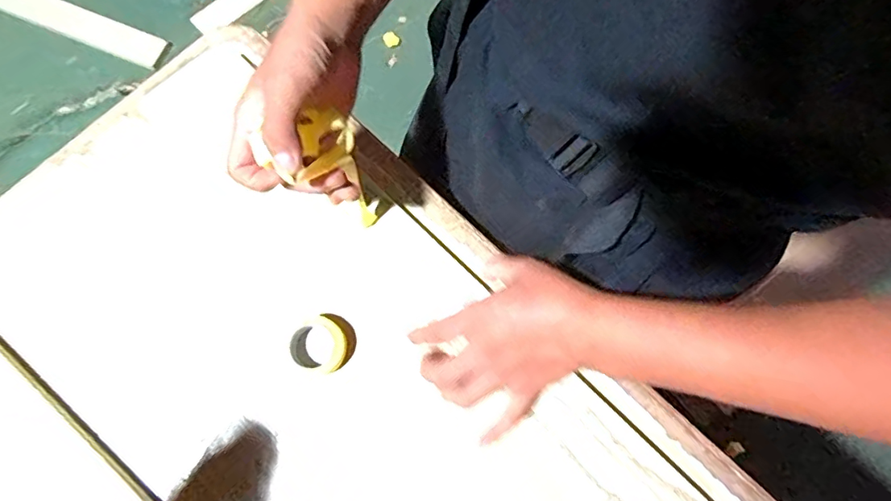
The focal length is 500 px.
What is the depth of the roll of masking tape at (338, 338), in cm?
45.2
